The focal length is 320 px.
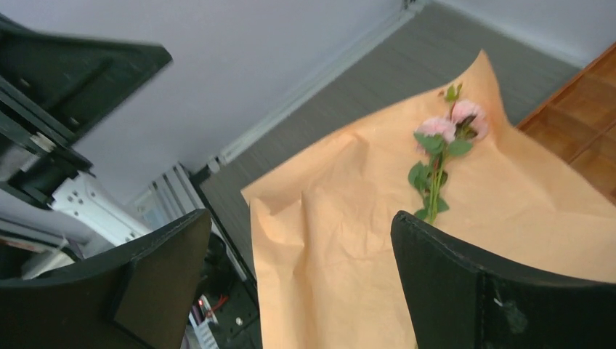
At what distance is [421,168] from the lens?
557 millimetres

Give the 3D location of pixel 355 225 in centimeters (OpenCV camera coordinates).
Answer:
(8.8, 7.9, 53.9)

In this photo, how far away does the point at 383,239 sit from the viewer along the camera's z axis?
20.53 inches

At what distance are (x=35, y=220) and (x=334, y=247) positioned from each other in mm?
621

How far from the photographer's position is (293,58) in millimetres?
745

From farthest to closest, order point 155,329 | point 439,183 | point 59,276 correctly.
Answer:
point 439,183 > point 155,329 > point 59,276

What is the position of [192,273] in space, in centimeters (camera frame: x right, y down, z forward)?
(-4.5, 3.8, 12.7)

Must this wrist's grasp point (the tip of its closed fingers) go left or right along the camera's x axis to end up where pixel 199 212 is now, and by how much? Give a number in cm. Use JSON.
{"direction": "left", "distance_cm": 4.3}

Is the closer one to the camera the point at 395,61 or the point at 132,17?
the point at 132,17

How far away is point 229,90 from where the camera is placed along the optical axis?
0.699 meters

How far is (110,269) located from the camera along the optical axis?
7.7 centimetres

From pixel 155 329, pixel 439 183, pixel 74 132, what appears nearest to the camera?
pixel 155 329

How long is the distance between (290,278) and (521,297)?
443 mm

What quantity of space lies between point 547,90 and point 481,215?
0.278 m

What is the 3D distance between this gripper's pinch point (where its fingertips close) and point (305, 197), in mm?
411

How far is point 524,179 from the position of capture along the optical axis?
498mm

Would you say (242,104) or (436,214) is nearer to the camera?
(436,214)

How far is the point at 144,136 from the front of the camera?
65.3 cm

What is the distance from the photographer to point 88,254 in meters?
0.712

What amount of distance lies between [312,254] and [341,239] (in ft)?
0.177

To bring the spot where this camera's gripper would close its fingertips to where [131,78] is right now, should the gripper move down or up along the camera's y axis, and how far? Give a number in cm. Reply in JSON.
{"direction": "up", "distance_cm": 8.2}

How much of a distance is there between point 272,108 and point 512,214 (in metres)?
0.568

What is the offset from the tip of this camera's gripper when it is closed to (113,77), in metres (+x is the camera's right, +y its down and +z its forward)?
(-0.118, -0.082, 0.048)

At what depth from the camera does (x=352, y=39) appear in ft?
2.667

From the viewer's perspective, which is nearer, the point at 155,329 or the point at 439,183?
the point at 155,329

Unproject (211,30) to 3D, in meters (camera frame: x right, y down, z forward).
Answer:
(-0.175, -0.280, 0.590)

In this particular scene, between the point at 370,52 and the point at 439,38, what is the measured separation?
15.1 cm
